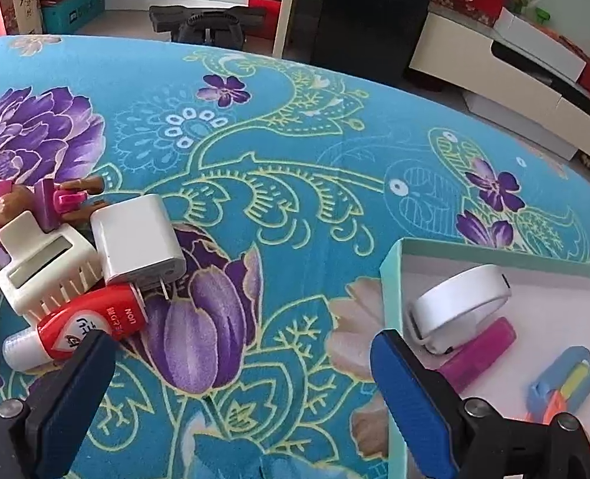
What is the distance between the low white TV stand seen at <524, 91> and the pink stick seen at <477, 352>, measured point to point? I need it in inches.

Roughly 53.2 in in a straight line.

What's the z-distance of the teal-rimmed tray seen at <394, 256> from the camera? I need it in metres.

Its depth is about 0.189 m.

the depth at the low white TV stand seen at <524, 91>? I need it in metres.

Around 1.094 m.

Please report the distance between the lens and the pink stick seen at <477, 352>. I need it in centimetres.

It's roughly 18.3 cm from the lens.

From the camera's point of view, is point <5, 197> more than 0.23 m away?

No

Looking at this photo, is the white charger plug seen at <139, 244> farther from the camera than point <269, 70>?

No

